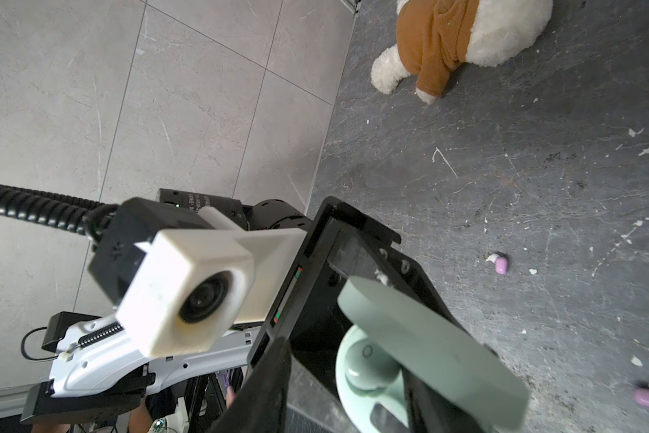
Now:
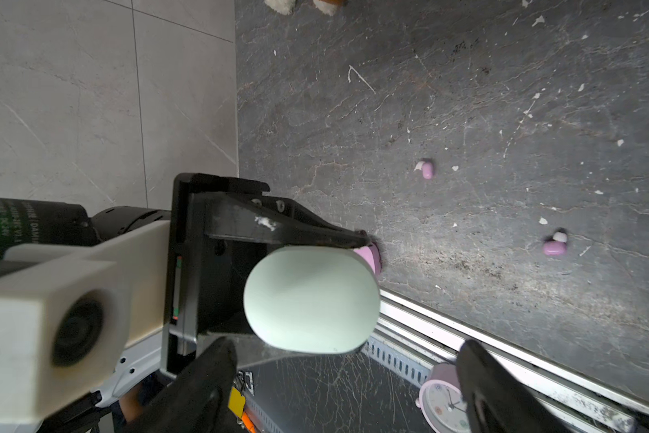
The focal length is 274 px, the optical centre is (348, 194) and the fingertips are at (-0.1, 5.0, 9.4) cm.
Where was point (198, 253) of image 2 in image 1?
[315, 274]
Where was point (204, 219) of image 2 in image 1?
[332, 246]
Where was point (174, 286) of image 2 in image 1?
[285, 292]
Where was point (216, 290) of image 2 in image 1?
[315, 317]
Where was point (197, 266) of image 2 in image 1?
[310, 285]
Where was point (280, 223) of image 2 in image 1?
[396, 289]
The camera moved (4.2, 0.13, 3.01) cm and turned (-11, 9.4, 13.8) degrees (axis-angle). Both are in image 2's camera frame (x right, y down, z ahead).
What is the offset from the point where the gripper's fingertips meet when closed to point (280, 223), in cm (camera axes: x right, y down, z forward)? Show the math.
In image 1: (396, 289)
Lens distortion: small
With the camera's turn undone = (396, 289) rotated by (11, -9.4, -13.8) degrees = (364, 224)
Disparity in x = 364 - 280 = 84 px
Pixels from centre = 364 - 348 = 16 px
Depth = (focal length * move right - pixels from centre * move ahead) / disparity = (274 * 4.2 - 16 * 3.01) / 84 = (1150.8 - 48.16) / 84 = 1102.64 / 84 = 13.1 cm
Right of the camera = (x - centre x) * depth / focal length = (280 - 348) * 13.1 / 274 = -3.3 cm
Down from the camera = (y - centre y) * depth / focal length = (223 - 194) * 13.1 / 274 = 1.4 cm
Offset = (right, down, depth) - fingertips = (-3.3, 1.4, 13.1) - (-0.1, 5.0, 9.4) = (-3.2, -3.6, 3.7) cm
Would closing now pinch that exact spot? no
